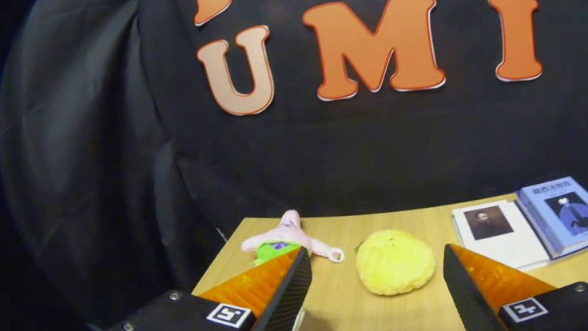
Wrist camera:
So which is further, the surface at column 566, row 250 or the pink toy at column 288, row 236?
pink toy at column 288, row 236
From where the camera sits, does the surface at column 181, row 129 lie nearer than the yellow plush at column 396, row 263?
no
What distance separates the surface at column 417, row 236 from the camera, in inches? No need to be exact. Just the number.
23
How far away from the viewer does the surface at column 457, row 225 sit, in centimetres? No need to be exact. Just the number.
52
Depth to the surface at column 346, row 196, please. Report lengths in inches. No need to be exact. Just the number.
33
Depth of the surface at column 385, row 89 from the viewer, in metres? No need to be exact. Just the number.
0.63
